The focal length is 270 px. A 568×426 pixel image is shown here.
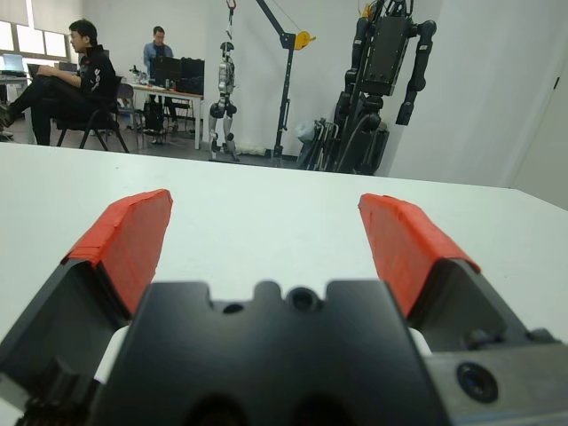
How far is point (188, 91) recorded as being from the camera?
367.5 centimetres

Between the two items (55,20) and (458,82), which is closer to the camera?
(458,82)

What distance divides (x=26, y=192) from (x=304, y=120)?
3976 millimetres

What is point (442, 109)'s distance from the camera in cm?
294.3

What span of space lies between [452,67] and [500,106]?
72.4 centimetres

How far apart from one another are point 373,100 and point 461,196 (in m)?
2.01

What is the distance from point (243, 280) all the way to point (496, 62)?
3827 millimetres

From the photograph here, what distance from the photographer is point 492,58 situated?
2681 millimetres

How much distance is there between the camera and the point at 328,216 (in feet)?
1.40

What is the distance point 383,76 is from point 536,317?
7.686 feet

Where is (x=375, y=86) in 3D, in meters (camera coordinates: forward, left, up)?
(2.169, -0.883, 1.107)

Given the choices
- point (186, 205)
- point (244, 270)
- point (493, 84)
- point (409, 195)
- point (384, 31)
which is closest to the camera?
point (244, 270)

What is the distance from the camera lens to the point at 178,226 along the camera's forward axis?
335 mm

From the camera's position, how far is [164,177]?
47.9 centimetres

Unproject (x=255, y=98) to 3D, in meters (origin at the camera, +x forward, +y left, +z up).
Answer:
(3.719, 0.166, 1.723)

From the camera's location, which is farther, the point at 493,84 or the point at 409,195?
the point at 493,84

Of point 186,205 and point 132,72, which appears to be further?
point 132,72

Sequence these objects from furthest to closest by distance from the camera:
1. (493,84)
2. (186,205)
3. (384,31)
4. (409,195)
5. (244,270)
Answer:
(493,84), (384,31), (409,195), (186,205), (244,270)

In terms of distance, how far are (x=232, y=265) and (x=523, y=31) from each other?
4.00 metres

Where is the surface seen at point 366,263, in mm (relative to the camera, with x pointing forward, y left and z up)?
(319, -118, -48)

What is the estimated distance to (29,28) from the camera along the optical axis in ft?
12.15

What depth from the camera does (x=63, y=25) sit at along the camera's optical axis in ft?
12.27

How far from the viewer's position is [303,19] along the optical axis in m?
3.39
